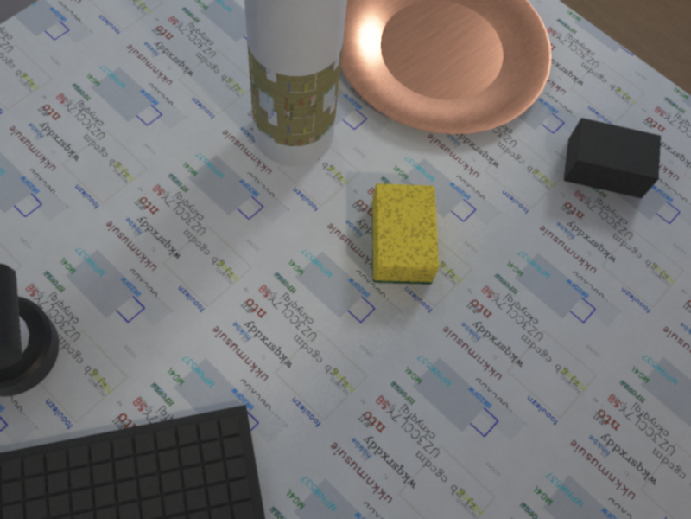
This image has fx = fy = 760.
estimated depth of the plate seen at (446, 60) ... 89.3 cm.
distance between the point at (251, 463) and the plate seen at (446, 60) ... 50.6 cm.
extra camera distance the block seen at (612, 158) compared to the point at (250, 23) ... 15.1 cm.
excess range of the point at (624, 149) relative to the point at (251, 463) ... 13.1 cm.
